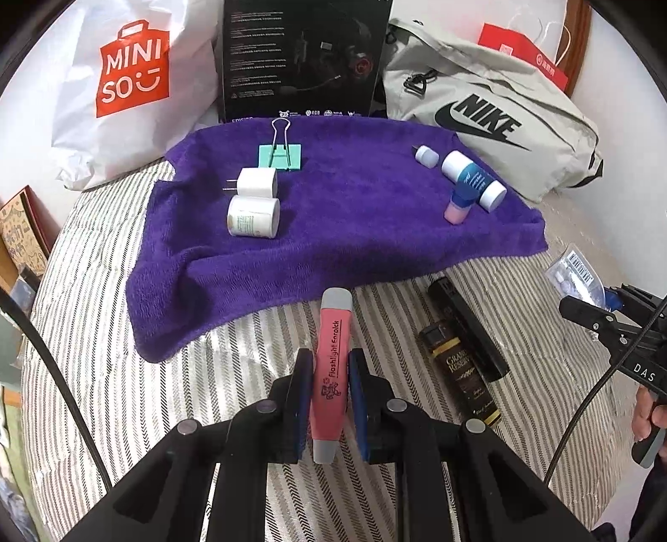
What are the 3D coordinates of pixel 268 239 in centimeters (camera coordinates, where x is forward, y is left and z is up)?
(17.8, 4.6, 2.2)

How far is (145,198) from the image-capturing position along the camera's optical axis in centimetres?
20.8

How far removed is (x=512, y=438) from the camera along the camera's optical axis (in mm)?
112

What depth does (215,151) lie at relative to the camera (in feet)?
0.748

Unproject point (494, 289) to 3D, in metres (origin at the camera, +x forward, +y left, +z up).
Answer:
(0.185, -0.134, -0.013)

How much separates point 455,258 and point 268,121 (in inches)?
9.29

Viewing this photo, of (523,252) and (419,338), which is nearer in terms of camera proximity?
(419,338)

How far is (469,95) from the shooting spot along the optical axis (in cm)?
26.2

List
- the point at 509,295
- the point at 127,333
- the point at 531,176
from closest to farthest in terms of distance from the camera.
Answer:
the point at 127,333 < the point at 509,295 < the point at 531,176

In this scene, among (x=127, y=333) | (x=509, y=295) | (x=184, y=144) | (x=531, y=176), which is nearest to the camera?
(x=127, y=333)

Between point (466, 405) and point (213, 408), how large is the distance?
0.142 metres

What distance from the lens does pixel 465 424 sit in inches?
2.48

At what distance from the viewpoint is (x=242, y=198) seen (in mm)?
163

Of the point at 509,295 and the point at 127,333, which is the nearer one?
the point at 127,333

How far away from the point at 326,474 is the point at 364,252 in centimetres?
12.2

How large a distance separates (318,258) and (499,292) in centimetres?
15.7

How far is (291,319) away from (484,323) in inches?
5.42

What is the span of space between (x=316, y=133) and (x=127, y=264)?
0.235 meters

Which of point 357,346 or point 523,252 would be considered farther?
point 523,252

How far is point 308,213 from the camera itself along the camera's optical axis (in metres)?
0.201

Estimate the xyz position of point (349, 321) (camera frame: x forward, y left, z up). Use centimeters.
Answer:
(12.7, -0.8, -2.5)

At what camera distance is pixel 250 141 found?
246 mm

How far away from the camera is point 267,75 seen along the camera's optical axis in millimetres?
251
